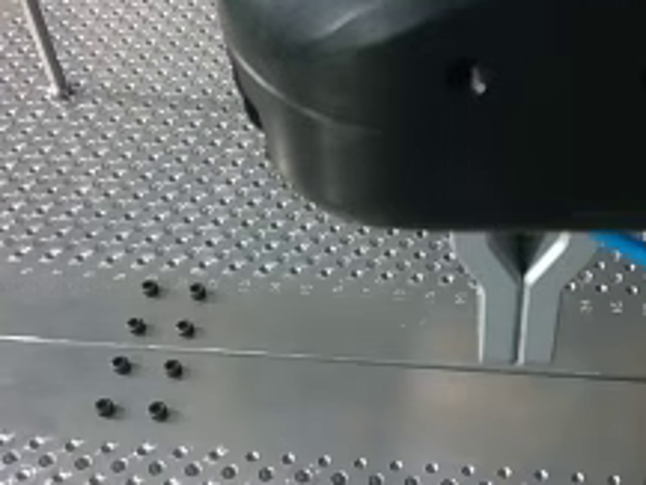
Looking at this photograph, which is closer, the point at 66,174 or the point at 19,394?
the point at 19,394

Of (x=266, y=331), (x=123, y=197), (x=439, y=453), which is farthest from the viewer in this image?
(x=123, y=197)

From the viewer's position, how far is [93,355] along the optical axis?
565 mm

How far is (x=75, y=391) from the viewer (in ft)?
1.794

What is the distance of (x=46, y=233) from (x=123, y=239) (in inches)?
2.05

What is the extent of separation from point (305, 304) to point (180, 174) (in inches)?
6.20

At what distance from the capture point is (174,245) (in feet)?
2.049

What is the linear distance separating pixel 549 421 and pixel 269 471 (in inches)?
6.29

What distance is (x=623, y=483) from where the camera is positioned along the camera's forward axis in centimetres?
46.9

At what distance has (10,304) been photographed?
0.599 m

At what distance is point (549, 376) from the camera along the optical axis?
1.721 feet

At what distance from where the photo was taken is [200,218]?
64.1cm

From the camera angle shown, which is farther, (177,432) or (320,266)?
(320,266)

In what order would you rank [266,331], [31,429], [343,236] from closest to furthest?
[31,429], [266,331], [343,236]

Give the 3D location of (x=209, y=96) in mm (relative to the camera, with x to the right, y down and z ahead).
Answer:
(-86, -113, 735)

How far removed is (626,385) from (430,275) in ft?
0.478

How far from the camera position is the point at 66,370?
1.831 ft

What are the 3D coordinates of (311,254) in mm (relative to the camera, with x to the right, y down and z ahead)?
(-8, 8, 608)

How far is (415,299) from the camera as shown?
57.4cm

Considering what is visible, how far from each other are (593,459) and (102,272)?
1.094ft

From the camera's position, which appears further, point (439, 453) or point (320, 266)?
point (320, 266)

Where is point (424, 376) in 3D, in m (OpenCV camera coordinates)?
(0.060, 0.080, 0.532)

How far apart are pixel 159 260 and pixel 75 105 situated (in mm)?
185
